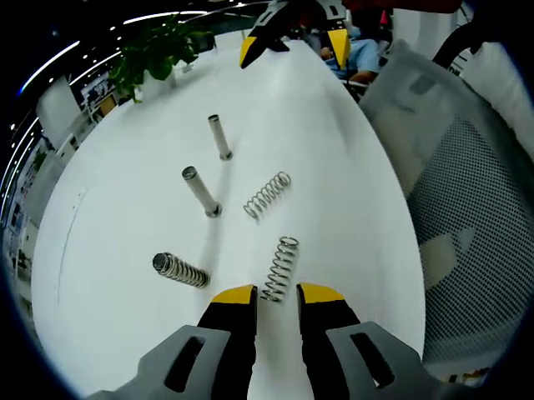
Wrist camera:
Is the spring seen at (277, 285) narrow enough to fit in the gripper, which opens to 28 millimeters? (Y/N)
Y.
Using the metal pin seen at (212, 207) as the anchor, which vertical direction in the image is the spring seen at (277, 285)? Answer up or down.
down
